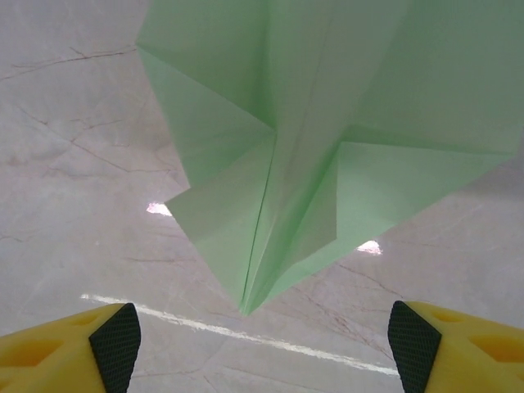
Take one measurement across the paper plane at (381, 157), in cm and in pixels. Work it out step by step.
Physical span ≈ 12.9 cm
Edge pixels: (180, 157), (508, 157)
Apparent span = 508 − 180 = 328 px
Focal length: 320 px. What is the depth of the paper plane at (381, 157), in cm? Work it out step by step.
Depth = focal length × physical span ÷ apparent span = 320 × 12.9 ÷ 328 = 12.6 cm
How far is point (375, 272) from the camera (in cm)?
14.5
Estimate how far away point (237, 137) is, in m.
0.134
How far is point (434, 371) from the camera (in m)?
0.071
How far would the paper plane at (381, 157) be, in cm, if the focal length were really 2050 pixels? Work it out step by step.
Depth = focal length × physical span ÷ apparent span = 2050 × 12.9 ÷ 328 = 80.6 cm
